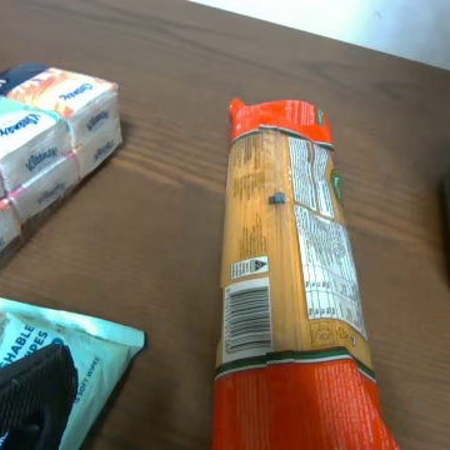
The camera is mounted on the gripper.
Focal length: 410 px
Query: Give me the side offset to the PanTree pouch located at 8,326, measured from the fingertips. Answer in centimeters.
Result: It's 10.6 centimeters left.
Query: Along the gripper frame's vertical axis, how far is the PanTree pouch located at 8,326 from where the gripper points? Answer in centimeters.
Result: It's 3.8 centimeters down.
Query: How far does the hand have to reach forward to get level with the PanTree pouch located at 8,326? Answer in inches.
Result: 2.3 inches.
